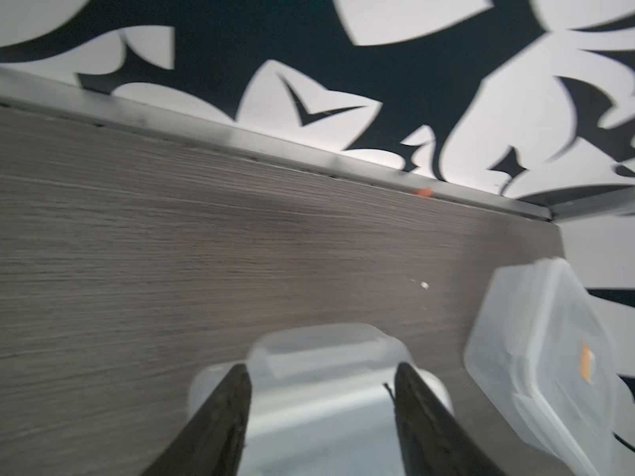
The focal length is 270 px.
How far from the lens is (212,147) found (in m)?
0.239

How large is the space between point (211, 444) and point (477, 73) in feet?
0.949

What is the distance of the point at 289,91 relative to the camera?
23.1cm

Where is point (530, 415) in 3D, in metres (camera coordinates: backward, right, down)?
(-0.282, 0.221, 0.173)

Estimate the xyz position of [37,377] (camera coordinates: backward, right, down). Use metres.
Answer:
(-0.162, -0.168, 0.078)

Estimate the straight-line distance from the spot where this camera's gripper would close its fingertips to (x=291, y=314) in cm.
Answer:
15.2

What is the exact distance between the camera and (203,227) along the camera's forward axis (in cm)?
22.2

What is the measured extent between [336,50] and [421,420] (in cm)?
21.7

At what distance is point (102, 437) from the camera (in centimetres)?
17.1

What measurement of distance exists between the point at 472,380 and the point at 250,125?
1.277ft

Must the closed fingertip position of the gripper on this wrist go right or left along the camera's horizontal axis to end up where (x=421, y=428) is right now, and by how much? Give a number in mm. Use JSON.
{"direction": "right", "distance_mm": 28}

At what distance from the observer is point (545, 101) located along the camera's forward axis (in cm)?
25.9

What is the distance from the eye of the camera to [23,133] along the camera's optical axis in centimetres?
17.7

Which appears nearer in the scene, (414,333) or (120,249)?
(120,249)

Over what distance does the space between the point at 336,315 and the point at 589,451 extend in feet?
1.001

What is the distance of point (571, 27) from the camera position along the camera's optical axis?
18.7cm

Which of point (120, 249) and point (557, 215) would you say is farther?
point (557, 215)

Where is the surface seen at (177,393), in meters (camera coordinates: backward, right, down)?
(-0.194, -0.100, 0.104)

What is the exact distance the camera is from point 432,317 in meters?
0.329

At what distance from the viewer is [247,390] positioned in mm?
96

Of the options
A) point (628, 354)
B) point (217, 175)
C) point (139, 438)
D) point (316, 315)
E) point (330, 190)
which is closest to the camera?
point (139, 438)

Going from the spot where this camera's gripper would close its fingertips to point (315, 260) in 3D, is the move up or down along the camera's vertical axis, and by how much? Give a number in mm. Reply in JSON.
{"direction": "up", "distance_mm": 26}

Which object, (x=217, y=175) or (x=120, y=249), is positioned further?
(x=217, y=175)

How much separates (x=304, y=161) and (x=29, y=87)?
22.2cm

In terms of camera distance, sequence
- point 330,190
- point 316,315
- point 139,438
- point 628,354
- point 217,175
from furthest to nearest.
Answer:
point 628,354
point 330,190
point 316,315
point 217,175
point 139,438

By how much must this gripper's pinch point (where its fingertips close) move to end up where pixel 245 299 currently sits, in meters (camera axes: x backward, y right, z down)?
(-0.132, -0.061, 0.002)

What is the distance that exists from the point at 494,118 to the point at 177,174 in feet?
1.046
